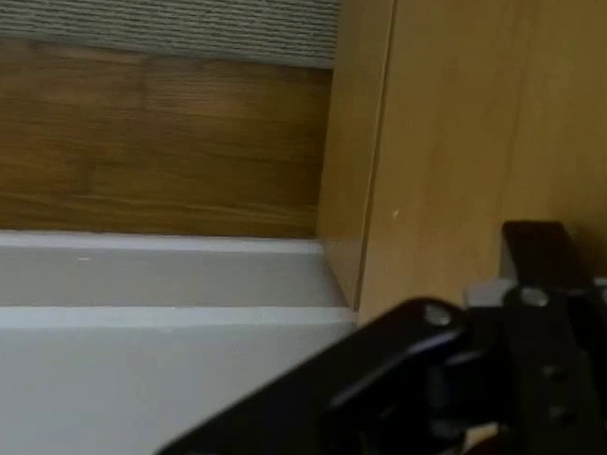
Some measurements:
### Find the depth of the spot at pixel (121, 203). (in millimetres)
About 831 millimetres

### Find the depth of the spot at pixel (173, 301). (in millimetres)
About 723 millimetres

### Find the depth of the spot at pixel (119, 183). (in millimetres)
About 821 millimetres

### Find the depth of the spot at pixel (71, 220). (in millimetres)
About 828 millimetres

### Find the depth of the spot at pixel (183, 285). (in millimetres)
About 757 millimetres

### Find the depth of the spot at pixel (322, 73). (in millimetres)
About 808 millimetres

